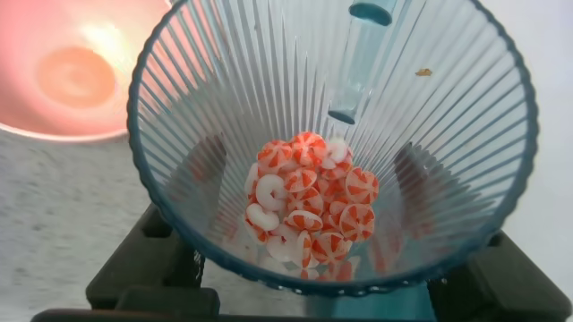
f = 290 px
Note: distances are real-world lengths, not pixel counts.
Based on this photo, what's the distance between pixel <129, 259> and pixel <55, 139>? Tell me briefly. Around 13.7 centimeters, point to point.
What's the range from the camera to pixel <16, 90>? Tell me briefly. Approximately 20.6 centimeters.
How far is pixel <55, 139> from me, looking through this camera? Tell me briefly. It's roughly 16.6 centimeters from the lens.
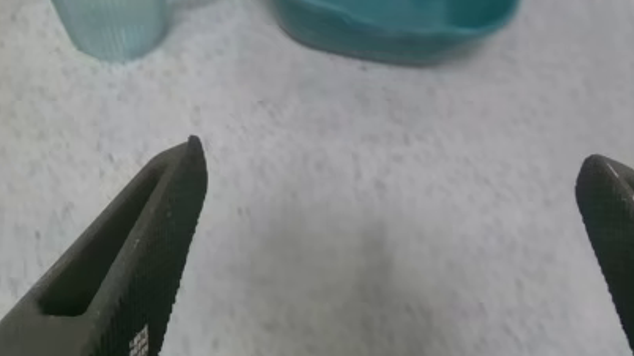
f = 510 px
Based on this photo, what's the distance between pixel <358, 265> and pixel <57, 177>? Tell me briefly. Around 20.5 centimeters, point to point.
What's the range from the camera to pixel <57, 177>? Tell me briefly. Approximately 33.9 centimeters.
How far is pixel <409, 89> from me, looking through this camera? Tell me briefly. It's roughly 42.5 centimeters from the lens.
